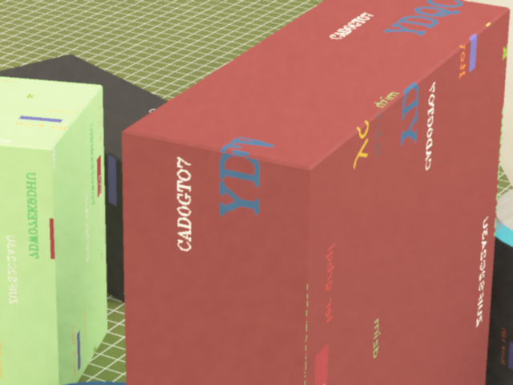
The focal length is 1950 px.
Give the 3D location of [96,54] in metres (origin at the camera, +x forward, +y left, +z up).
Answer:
(1.262, 0.104, 0.089)

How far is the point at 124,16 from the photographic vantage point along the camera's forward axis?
4.379 ft

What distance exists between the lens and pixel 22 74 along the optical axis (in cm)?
100.9

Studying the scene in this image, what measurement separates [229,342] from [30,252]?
0.263m

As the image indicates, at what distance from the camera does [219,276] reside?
556 millimetres

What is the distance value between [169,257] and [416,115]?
9.2cm

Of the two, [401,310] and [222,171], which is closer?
[222,171]

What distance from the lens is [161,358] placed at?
577 mm

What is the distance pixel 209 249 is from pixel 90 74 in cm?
46.8

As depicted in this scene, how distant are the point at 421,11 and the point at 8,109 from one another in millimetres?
239

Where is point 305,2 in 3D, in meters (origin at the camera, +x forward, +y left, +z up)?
(1.367, -0.035, 0.133)

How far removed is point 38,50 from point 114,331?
0.400 metres

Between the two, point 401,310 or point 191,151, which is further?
point 401,310

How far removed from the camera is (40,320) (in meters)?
0.823

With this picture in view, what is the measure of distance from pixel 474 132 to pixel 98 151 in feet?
0.836

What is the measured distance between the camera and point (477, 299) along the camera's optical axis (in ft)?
2.264

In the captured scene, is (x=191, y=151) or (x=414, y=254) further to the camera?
(x=414, y=254)

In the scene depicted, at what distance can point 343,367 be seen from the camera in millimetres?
582

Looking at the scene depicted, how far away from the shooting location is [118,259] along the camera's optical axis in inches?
36.60

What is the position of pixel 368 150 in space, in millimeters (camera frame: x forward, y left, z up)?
(566, -32, 12)

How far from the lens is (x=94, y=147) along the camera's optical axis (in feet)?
2.806
